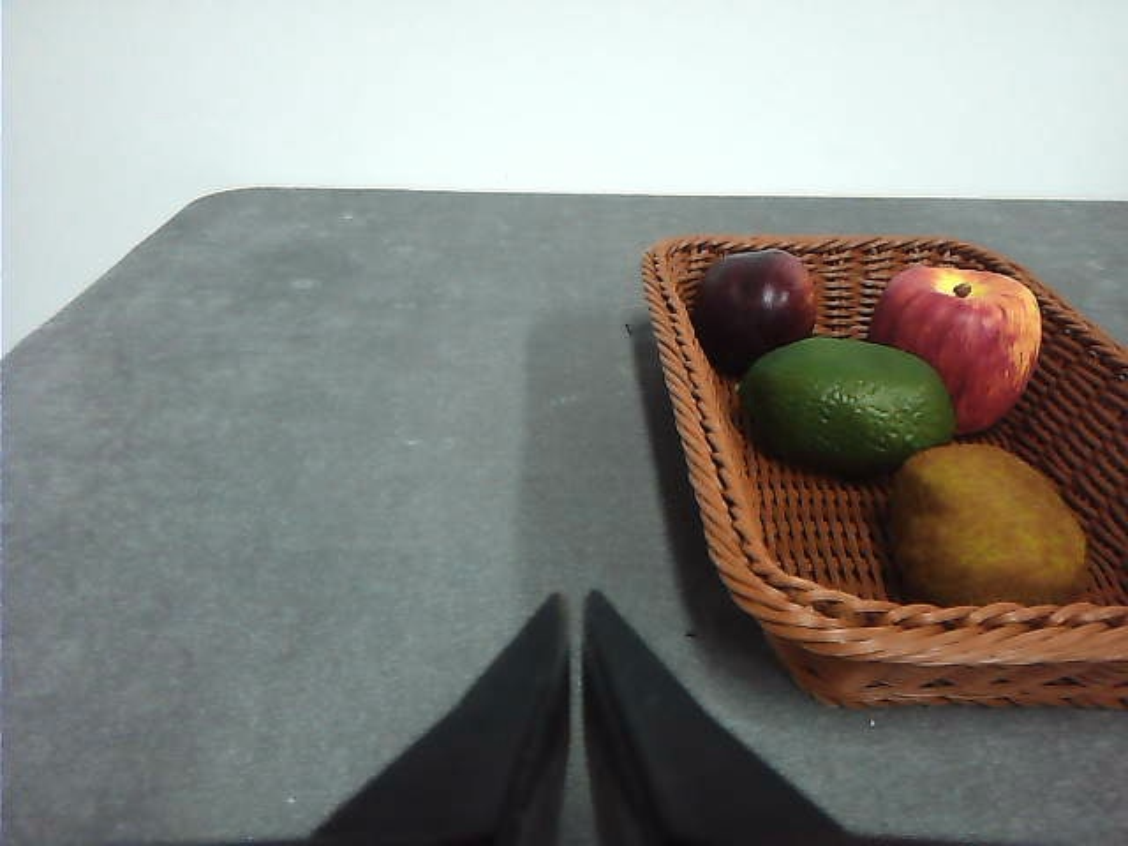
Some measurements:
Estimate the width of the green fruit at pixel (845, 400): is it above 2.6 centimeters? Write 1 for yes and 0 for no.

1

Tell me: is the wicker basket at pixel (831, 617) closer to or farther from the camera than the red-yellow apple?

closer

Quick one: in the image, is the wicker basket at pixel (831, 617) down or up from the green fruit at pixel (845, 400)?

down

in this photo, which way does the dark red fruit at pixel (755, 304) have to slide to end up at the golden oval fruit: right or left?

right

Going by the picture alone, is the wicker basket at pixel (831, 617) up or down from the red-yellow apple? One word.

down

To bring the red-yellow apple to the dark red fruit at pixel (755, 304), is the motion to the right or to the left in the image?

left

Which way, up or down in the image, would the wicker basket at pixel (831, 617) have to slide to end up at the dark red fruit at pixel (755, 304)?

up

